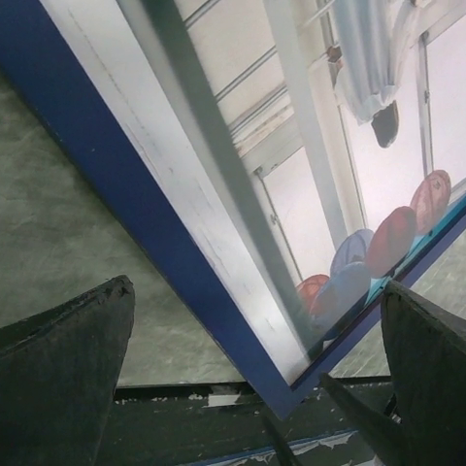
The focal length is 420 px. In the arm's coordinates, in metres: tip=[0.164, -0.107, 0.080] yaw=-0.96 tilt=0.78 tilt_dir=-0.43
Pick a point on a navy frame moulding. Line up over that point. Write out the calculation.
Navy frame moulding: pixel (10, 24)
Going straight down, the gripper lands at: (178, 224)
Gap right in the picture ~ -0.045 m
Gap up in the picture ~ 0.082 m
Picture right, in the arm's axes = (cos(yaw), sin(yaw)) = (cos(-0.96), sin(-0.96)) = (0.574, -0.819)
Picture up, in the arm's axes = (-sin(yaw), cos(yaw)) = (0.819, 0.574)
Move = gap right * picture right + gap up * picture up = -0.045 * (0.574, -0.819) + 0.082 * (0.819, 0.574) = (0.041, 0.084) m
Target = tip + move = (0.164, -0.107) + (0.041, 0.084) = (0.205, -0.023) m
Distance to move = sqrt(0.041**2 + 0.084**2) = 0.093 m
Lined up before the move (within 0.02 m)? 0.093 >= 0.02, so no
